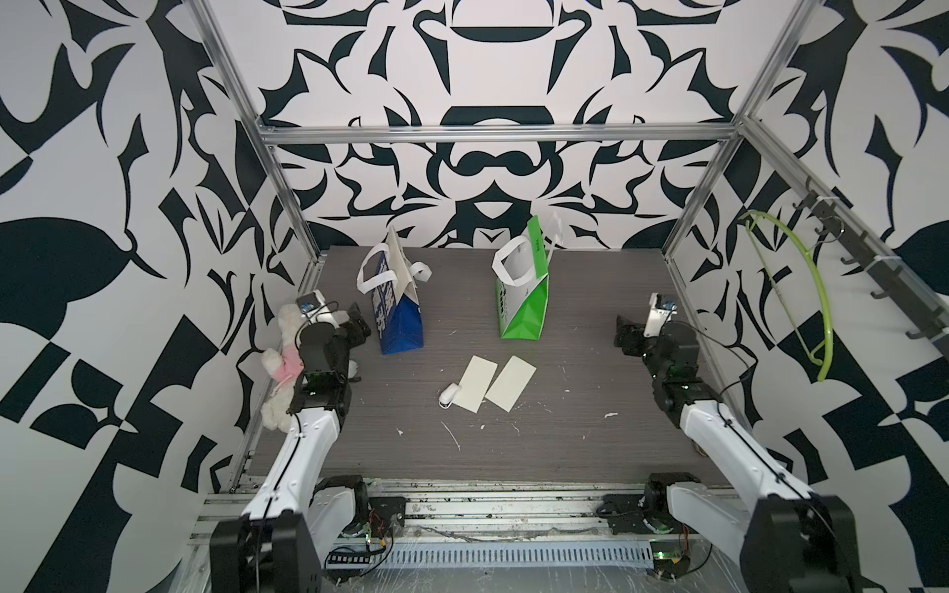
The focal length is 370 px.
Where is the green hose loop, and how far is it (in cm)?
(813, 357), 71.0 cm
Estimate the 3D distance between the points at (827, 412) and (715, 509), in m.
0.36
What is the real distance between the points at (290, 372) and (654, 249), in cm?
116.0
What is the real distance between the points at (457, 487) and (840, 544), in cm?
61.5
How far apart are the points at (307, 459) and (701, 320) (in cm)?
109.5
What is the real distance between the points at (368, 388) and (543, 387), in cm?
43.8
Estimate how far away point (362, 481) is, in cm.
69.7
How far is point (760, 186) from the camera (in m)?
0.89
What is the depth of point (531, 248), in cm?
90.0
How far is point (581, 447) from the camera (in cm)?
84.7
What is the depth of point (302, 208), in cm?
113.9
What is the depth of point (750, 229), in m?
0.89
